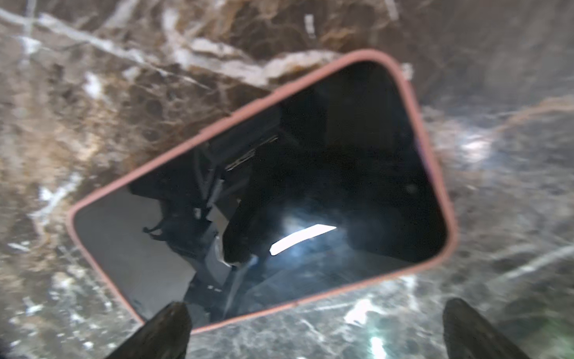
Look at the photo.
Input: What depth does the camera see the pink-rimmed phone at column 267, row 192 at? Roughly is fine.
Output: About 10 centimetres
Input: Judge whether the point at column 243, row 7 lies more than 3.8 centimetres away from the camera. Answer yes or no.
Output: Yes
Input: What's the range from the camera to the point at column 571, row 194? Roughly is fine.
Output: About 8 centimetres
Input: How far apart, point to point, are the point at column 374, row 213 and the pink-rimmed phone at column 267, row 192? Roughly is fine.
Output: About 4 centimetres
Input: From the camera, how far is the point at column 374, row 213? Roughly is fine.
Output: About 10 centimetres
